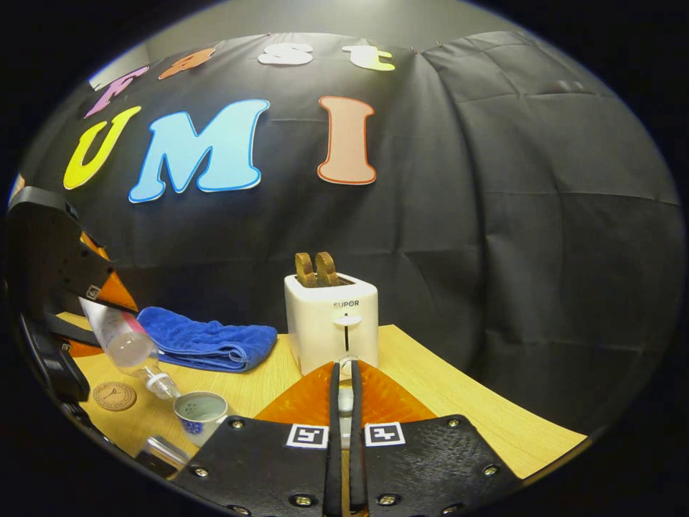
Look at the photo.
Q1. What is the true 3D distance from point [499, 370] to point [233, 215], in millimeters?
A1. 738 mm

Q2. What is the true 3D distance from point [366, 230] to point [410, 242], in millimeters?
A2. 120 mm

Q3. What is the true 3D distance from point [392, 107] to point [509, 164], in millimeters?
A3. 406 mm

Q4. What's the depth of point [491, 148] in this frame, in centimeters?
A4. 44.1 cm

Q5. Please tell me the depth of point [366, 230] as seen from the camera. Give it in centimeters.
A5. 56.1 cm

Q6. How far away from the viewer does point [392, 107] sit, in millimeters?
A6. 566 mm

